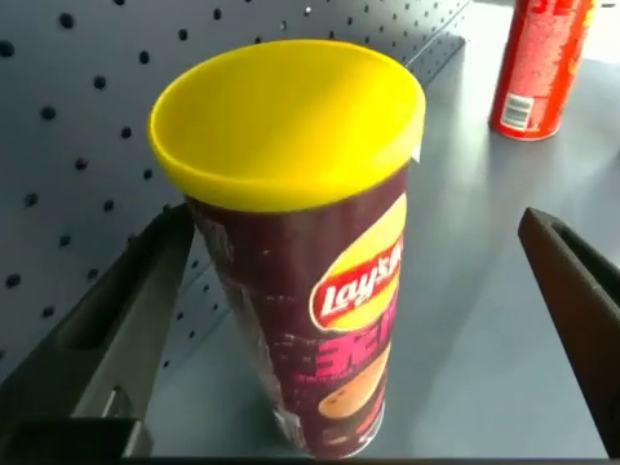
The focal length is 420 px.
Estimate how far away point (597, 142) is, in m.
0.404
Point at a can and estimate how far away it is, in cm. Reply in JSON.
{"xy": [550, 21], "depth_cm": 32.8}
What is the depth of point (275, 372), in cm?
14.9
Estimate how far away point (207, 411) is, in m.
0.265
